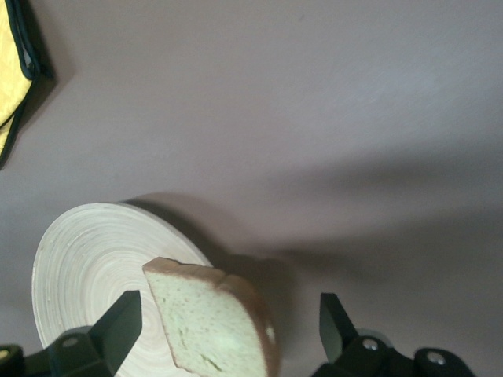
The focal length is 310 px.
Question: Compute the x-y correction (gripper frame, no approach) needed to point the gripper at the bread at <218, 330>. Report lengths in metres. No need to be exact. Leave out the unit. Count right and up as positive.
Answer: [-0.02, -0.07]

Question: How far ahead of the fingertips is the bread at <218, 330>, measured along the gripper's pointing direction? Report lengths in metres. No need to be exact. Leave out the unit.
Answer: 0.08

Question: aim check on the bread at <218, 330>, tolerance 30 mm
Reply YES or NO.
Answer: NO

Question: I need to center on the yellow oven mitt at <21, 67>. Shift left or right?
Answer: left

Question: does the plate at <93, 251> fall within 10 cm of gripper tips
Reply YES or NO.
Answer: NO

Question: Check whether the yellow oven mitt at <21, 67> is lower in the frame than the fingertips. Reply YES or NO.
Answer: NO

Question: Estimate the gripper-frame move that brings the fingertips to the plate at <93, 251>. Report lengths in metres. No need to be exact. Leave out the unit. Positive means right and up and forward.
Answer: [-0.17, -0.03, 0.19]

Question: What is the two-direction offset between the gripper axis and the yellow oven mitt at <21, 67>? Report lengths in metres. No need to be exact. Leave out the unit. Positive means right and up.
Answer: [-0.25, 0.18]

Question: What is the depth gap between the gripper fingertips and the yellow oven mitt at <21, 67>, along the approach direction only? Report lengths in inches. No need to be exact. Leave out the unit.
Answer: 8

